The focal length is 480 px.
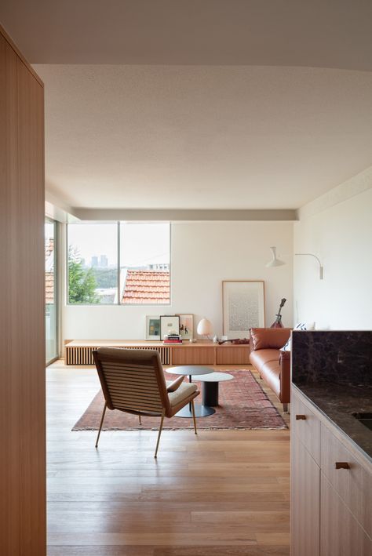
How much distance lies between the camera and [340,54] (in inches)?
77.0

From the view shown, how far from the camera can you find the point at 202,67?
2.50m

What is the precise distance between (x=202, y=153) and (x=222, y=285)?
4.36 meters

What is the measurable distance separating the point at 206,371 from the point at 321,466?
3.61 m

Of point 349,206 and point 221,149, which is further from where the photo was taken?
point 349,206

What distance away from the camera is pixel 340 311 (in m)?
5.67

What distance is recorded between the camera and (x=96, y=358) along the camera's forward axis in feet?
13.3

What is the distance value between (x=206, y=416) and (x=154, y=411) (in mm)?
1142

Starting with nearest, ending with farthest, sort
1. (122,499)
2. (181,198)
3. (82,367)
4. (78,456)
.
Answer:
(122,499) → (78,456) → (181,198) → (82,367)

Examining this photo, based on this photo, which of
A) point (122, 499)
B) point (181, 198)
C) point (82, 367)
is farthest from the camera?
point (82, 367)

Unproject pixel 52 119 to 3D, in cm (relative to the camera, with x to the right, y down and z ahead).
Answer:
(-93, -111, 338)

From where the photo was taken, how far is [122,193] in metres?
6.13

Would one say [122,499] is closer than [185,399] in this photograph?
Yes

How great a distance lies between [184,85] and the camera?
9.01ft

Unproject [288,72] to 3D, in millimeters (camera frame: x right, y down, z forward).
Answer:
(540, -1084, 2549)

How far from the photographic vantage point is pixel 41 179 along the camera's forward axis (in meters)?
2.02

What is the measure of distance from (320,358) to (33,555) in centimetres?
149

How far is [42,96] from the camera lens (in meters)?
2.03

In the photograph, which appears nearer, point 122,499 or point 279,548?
point 279,548

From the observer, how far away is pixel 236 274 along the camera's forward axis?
838 cm

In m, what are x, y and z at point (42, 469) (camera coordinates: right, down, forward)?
(-0.60, 0.81, 2.04)

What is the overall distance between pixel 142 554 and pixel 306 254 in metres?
4.95

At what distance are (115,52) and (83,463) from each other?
303 cm
